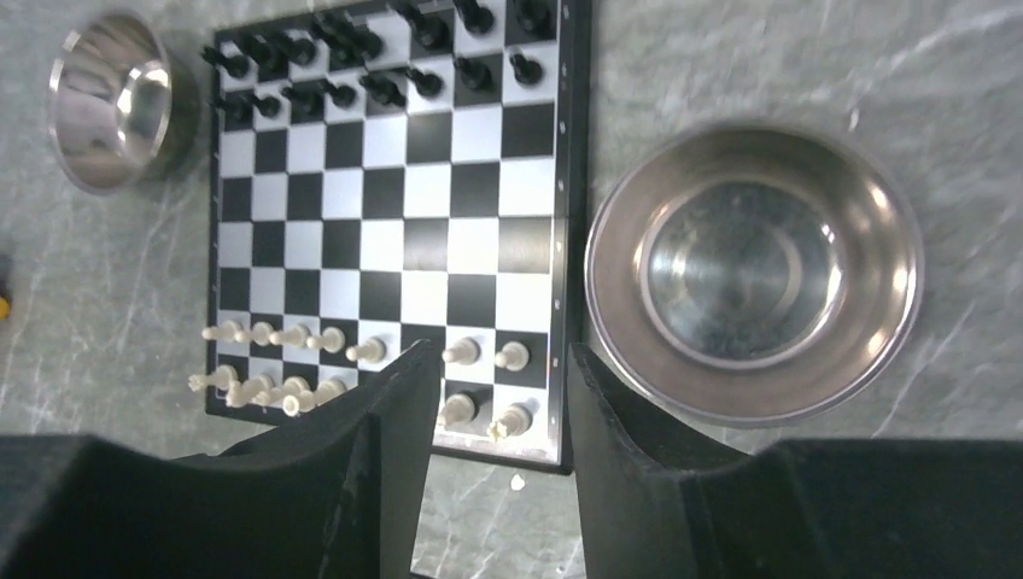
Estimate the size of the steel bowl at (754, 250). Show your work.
True size ≈ 13.5 cm
Edge pixels: (733, 424), (775, 124)
Size in pixels = sqrt((775 - 733)^2 + (424 - 124)^2) = 303 px
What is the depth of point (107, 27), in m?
0.397
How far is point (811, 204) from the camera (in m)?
0.251
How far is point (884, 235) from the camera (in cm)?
22.0
